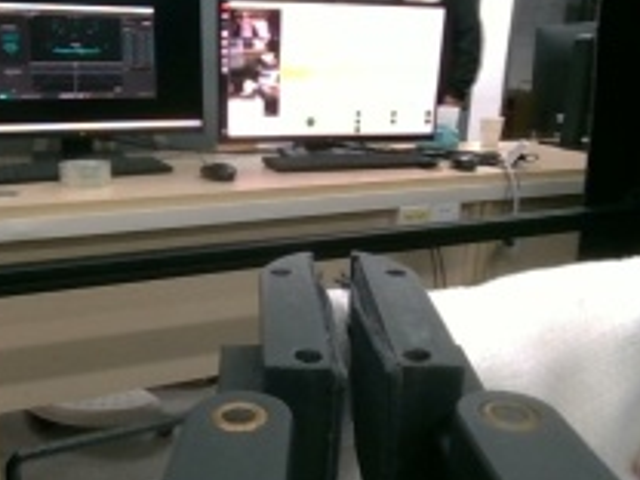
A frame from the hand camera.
Query: The point at <152, 90> to the wooden desk at <226, 195>, how far in centimeters? Roughly is fine. Just the number. If it isn't there, say "null".
Result: 45
Query: nearer the camera? the white towel at <595, 367> or the point at <26, 364>
If it isn't there, say "null".
Result: white towel at <595, 367>
